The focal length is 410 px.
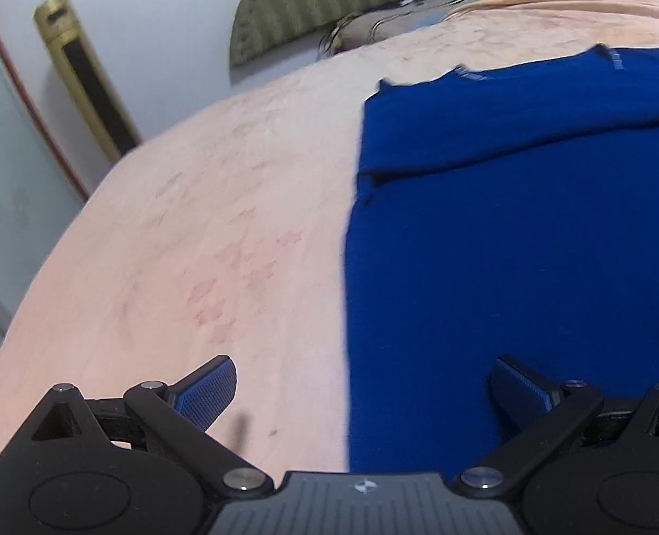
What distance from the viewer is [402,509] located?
0.053 meters

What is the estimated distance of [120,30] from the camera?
43.21 inches

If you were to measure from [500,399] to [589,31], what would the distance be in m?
0.521

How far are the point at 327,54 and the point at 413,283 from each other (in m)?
1.332

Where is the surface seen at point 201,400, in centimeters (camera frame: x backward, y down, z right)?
(-11.1, 3.9, -3.8)

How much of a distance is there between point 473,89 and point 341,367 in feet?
0.911

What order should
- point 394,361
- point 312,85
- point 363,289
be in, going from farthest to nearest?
1. point 312,85
2. point 363,289
3. point 394,361

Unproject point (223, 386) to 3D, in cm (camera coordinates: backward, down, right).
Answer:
(-12.6, 3.9, -3.5)

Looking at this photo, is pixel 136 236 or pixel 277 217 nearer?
pixel 277 217

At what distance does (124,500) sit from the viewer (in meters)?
0.051

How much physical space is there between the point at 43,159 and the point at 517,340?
155.9cm

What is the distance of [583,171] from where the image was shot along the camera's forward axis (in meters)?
0.202

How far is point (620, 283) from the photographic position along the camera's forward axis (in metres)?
0.146

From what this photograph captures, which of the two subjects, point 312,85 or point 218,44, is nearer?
point 312,85

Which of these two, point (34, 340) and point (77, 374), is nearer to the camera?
point (77, 374)

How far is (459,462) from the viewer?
4.82 inches

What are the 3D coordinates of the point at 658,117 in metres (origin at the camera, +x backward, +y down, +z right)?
(-0.206, -0.109, 0.235)

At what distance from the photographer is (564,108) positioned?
0.253 m

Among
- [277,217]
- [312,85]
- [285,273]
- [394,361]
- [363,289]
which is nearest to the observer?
[394,361]

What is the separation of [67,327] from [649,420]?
15.30 inches

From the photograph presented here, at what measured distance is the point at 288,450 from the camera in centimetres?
15.5

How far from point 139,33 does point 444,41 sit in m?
1.137

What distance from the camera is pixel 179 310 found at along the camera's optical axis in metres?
0.256
